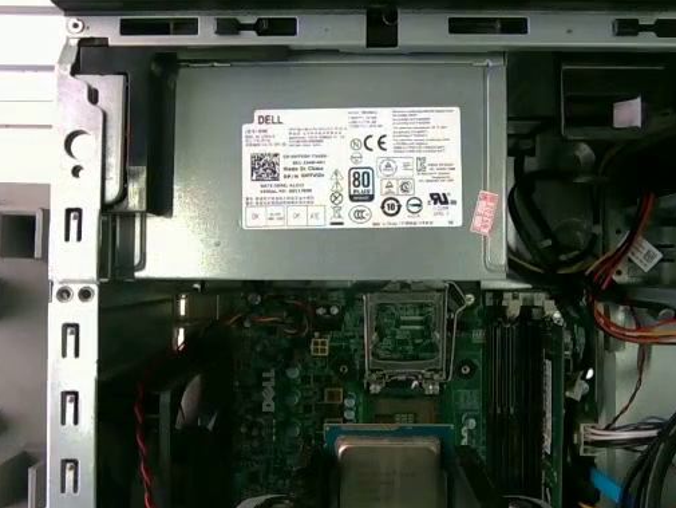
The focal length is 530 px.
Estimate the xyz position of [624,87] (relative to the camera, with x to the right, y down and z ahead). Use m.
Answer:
(0.103, -0.060, 0.186)

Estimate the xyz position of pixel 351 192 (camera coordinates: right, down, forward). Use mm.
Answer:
(5, -22, 187)

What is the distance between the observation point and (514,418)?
12.52 inches

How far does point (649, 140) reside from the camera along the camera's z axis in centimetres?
29.3

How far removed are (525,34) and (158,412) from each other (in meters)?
0.18

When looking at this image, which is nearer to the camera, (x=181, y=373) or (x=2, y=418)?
(x=181, y=373)

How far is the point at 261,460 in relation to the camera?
0.33 meters

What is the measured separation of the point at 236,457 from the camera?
32.9cm

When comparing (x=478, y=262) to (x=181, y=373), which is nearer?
(x=478, y=262)

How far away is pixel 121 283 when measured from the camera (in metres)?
0.20

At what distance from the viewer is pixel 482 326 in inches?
12.79

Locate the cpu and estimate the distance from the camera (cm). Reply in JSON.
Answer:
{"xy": [388, 488], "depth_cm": 14.9}

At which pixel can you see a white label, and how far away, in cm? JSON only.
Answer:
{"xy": [333, 172], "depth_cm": 18.8}

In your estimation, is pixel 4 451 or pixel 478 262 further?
pixel 4 451

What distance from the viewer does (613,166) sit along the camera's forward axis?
1.068 ft

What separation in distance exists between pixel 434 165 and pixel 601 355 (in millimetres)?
220

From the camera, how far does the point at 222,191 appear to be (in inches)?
7.46

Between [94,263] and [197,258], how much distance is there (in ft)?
0.11

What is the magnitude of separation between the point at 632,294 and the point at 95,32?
0.29 meters
